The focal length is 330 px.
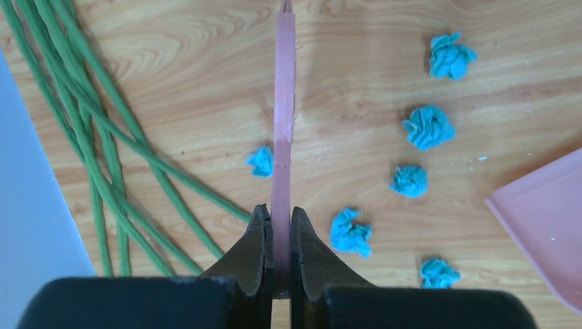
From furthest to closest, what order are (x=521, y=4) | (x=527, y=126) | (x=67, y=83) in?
(x=67, y=83) → (x=527, y=126) → (x=521, y=4)

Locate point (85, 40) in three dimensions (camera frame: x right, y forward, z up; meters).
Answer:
(-0.223, 0.357, 0.135)

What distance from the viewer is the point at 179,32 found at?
0.344 m

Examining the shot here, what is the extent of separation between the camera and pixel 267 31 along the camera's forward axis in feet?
1.061

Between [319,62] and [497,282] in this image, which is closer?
[319,62]

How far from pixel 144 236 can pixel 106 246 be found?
72 mm

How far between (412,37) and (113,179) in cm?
37.2

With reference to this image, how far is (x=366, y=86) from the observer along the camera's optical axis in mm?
318

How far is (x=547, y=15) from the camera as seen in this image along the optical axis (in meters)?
0.270

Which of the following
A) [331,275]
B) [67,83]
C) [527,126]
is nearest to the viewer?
[331,275]

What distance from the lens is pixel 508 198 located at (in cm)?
31.7

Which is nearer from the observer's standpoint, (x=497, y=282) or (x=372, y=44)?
(x=372, y=44)

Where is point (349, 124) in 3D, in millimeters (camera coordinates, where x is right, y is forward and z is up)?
(58, 332, 39)

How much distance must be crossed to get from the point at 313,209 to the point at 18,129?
42.6cm

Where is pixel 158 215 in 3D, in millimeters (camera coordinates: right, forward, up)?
(-171, 422, -66)

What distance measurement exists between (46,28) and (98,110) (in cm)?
10.4

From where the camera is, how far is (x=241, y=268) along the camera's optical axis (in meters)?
0.080

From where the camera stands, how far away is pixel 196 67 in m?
0.351

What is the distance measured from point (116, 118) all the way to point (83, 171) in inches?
3.85

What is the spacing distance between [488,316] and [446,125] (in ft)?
0.971

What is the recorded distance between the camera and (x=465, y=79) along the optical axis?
0.974 ft

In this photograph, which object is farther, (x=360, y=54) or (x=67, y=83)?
(x=67, y=83)

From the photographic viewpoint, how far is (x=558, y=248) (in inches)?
12.51
